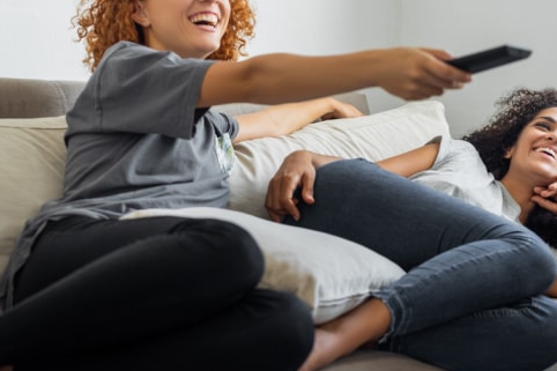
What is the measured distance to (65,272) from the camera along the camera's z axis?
55.4 inches

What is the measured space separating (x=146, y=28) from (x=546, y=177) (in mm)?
933

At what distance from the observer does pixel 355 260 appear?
1496 mm

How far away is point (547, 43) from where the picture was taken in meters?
2.77

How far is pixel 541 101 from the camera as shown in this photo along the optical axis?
235 cm

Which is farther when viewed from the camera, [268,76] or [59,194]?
[59,194]

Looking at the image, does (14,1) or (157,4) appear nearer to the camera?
(157,4)

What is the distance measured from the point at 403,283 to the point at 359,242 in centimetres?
24

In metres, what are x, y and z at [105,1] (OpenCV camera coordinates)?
(-0.34, -0.36, 1.94)

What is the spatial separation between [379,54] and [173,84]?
0.34m

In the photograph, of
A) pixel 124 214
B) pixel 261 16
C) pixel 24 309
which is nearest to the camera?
pixel 24 309

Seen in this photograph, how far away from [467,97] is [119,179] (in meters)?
1.66

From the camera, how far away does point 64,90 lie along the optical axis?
196 cm

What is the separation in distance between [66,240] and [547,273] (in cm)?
82

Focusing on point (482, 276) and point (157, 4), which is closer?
point (482, 276)

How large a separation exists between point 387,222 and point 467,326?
0.87 ft

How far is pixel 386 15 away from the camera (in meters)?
3.15

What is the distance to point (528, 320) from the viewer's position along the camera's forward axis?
161 centimetres

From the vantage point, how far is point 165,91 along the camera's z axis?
4.81 ft

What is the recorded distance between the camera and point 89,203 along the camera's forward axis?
156cm

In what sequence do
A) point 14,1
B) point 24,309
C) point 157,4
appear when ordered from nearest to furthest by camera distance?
point 24,309
point 157,4
point 14,1

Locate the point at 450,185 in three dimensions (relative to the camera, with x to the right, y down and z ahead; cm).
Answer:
(35, 0, 202)

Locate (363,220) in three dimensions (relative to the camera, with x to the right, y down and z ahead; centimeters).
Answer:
(15, 6, 177)
